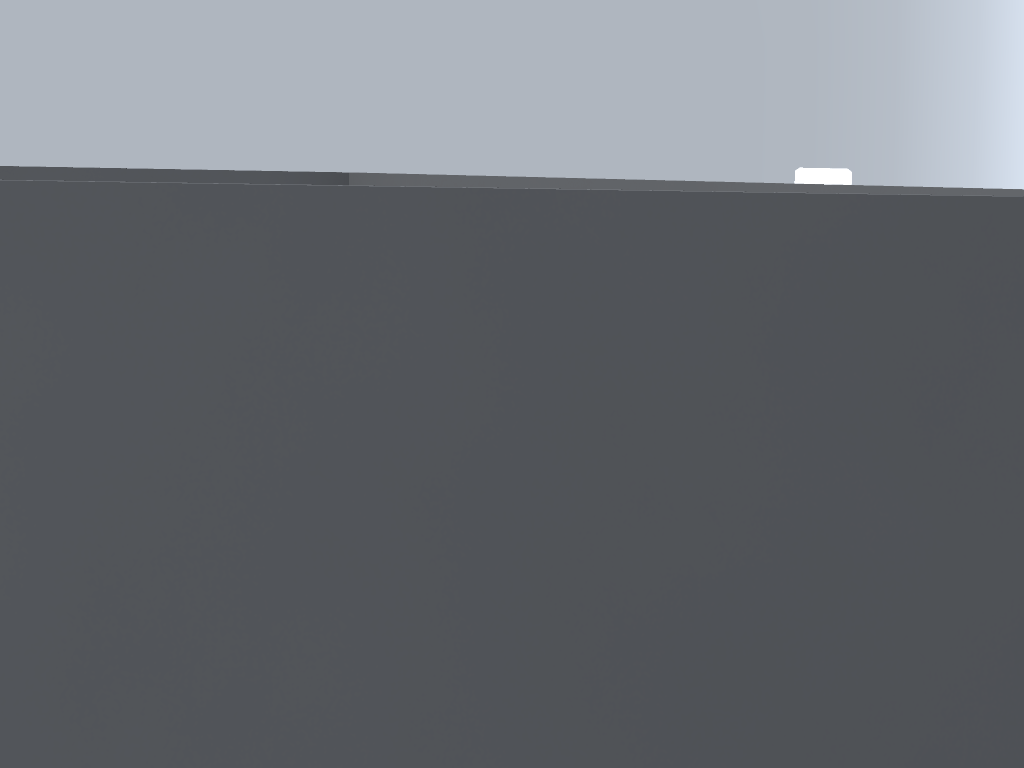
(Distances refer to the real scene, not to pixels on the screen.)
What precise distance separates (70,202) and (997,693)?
0.603 feet

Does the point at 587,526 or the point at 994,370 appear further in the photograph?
the point at 994,370

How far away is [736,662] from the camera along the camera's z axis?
49.9cm

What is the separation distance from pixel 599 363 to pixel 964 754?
0.321 ft

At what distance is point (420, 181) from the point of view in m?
1.086

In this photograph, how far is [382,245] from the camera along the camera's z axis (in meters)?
0.460

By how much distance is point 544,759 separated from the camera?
1.578ft

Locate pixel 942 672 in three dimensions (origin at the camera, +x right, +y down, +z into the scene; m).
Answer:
(0.070, 0.047, 0.521)

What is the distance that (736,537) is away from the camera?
497 mm

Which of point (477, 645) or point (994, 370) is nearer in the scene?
point (477, 645)

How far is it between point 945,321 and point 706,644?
0.067m

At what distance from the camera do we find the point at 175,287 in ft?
1.455

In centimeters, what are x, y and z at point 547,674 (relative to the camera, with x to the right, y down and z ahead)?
(0.5, 4.3, 48.0)

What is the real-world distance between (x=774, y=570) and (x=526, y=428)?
52mm

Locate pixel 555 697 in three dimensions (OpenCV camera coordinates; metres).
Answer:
(0.007, 0.047, 0.481)

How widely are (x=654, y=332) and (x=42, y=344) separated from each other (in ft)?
0.328

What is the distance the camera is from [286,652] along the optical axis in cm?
45.7

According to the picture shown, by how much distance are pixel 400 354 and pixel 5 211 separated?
2.54 inches

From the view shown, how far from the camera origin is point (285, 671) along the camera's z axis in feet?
1.498

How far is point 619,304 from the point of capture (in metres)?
0.483
